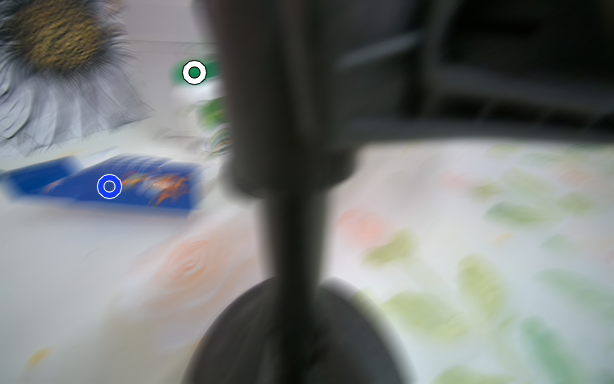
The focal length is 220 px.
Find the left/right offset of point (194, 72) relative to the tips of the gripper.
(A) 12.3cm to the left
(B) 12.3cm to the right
A
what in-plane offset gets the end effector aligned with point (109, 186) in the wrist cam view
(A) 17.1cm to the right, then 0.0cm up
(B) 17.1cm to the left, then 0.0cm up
B
